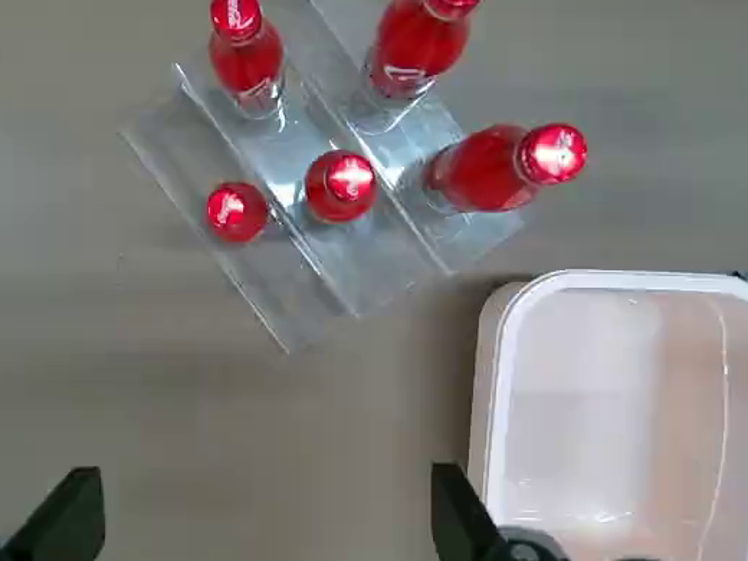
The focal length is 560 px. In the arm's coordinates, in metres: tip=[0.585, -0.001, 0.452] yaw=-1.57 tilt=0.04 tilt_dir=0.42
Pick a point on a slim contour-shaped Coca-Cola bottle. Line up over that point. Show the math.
Slim contour-shaped Coca-Cola bottle: pixel (423, 29)
Spot straight below the gripper: (303, 291)
Error right in the image: about 0.071 m
Error up in the image: about 0.171 m
Image right, in the arm's axes = (cos(yaw), sin(yaw)) = (cos(-1.57), sin(-1.57)) = (0.001, -1.000)
Image up, in the arm's axes = (-sin(yaw), cos(yaw)) = (1.000, 0.001)
Move = error right * image right + error up * image up = 0.071 * (0.001, -1.000) + 0.171 * (1.000, 0.001) = (0.171, -0.071) m
New position = tip + move = (0.585, -0.001) + (0.171, -0.071) = (0.756, -0.072) m
Distance to move = sqrt(0.171^2 + (-0.071)^2) = 0.185 m
Lined up before the move (within 0.02 m)? 0.185 >= 0.02, so no
